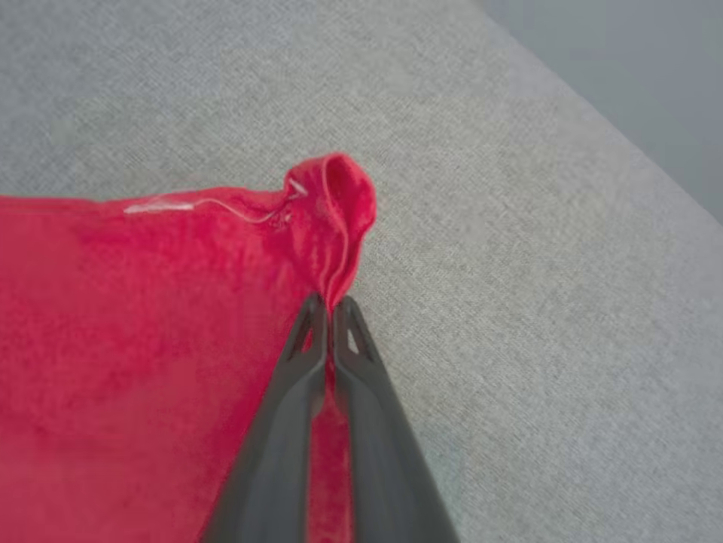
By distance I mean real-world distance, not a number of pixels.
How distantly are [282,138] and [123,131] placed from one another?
0.229 ft

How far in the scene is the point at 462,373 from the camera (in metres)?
0.172

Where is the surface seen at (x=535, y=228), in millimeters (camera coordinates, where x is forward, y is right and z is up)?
(196, 86, 21)

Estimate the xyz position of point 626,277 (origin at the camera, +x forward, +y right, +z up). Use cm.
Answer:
(20.8, 13.7, -0.3)

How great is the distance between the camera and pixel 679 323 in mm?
213

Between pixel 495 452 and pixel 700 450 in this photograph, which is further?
pixel 700 450

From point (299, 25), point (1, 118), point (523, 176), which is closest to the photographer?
point (1, 118)

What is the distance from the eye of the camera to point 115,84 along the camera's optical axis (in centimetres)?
15.1

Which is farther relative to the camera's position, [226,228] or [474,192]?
[474,192]

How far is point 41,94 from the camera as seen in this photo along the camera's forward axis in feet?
0.468

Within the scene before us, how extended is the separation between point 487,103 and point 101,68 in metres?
0.191

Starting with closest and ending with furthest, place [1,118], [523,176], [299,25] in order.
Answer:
1. [1,118]
2. [299,25]
3. [523,176]

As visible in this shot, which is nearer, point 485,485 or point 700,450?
point 485,485

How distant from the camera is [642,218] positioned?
0.222 meters

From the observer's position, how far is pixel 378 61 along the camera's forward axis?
18.9cm

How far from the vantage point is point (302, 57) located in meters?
0.176

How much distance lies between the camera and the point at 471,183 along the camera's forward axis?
0.625ft

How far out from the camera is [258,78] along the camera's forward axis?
6.62 inches

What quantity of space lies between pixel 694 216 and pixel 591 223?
0.268 ft

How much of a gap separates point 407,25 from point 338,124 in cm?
7.7

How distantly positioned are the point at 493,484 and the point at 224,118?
20.2 cm

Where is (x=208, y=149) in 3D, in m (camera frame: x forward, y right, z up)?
(0.157, -0.068, 0.054)

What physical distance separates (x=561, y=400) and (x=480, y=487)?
0.056 m
